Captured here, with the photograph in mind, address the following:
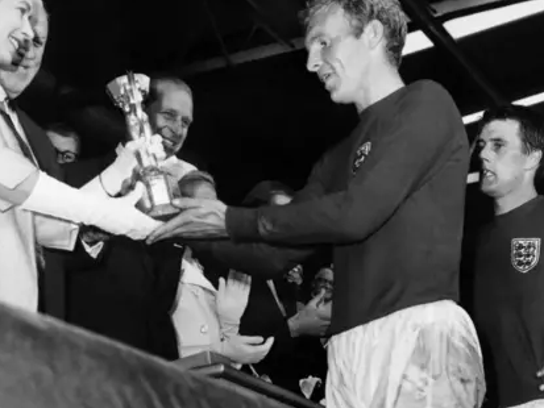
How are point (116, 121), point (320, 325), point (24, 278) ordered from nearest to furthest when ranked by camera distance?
point (24, 278)
point (320, 325)
point (116, 121)

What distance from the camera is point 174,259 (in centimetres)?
347

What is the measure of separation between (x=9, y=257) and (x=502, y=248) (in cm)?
164

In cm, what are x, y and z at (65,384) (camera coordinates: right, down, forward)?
(-25, 22, 139)

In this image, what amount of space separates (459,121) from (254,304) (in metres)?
1.68

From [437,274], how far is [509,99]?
25.2 ft

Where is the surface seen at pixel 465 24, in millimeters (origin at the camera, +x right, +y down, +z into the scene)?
(1529, -1420, 8848)

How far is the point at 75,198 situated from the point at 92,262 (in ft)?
2.37

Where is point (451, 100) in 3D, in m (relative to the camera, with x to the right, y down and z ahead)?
(0.40, -0.23, 2.51)

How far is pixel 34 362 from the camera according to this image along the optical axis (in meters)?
1.37

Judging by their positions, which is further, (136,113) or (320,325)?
(320,325)

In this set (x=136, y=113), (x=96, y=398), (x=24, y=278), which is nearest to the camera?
(x=96, y=398)

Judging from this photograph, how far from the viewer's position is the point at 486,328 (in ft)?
10.3

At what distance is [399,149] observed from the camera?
232cm

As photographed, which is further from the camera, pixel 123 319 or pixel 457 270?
pixel 123 319

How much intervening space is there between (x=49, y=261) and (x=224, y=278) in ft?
5.07

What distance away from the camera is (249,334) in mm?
3898

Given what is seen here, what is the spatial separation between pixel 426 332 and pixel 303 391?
192cm

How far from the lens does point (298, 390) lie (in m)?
4.14

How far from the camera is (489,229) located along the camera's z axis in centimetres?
333

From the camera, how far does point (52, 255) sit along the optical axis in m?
2.57

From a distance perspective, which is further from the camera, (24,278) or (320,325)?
(320,325)

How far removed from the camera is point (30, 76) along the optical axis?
2663 millimetres
